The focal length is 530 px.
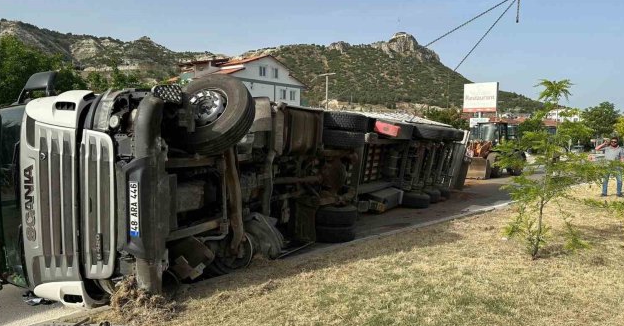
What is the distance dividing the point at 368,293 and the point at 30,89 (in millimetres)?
3846

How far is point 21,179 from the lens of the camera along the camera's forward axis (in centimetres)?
447

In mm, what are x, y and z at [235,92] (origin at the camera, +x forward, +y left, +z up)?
(5089, 734, 677)

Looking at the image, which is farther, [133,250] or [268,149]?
[268,149]

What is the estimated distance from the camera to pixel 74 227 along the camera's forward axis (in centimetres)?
440

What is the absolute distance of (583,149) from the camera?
653 centimetres

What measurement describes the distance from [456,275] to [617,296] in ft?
4.65

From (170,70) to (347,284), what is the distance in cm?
7609

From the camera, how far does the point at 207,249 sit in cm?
506

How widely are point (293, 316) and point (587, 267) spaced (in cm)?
356

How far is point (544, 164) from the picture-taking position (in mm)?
6048

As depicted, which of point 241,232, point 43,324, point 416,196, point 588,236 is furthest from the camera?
point 416,196

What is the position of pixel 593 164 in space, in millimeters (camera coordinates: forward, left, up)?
(6037, -3223, -17)

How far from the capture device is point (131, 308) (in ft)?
13.9

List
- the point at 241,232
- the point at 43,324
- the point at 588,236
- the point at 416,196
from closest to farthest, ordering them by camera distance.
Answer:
the point at 43,324 → the point at 241,232 → the point at 588,236 → the point at 416,196

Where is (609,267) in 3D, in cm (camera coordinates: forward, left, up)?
(581, -328, -115)

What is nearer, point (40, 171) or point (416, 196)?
point (40, 171)

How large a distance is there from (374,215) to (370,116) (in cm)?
196

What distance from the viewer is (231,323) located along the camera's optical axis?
4.02 m

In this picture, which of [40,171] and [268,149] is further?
[268,149]

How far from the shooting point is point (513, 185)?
6.52m

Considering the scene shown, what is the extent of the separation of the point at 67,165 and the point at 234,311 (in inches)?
72.0

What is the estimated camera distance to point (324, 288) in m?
4.84
